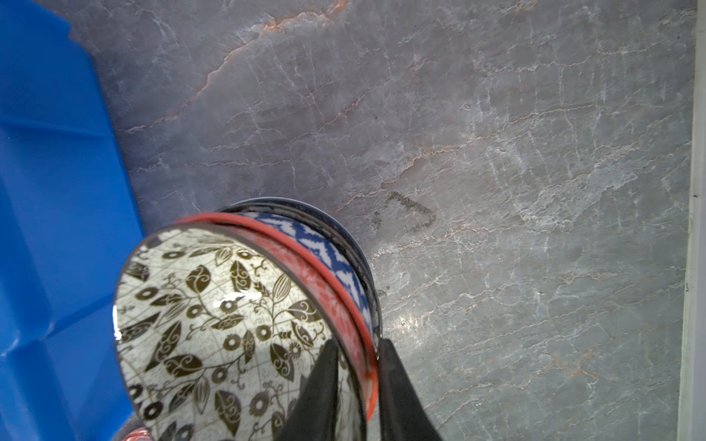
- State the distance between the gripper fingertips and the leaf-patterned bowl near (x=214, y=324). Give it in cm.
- It's 8.7 cm.
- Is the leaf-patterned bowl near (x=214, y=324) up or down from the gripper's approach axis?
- It's down.
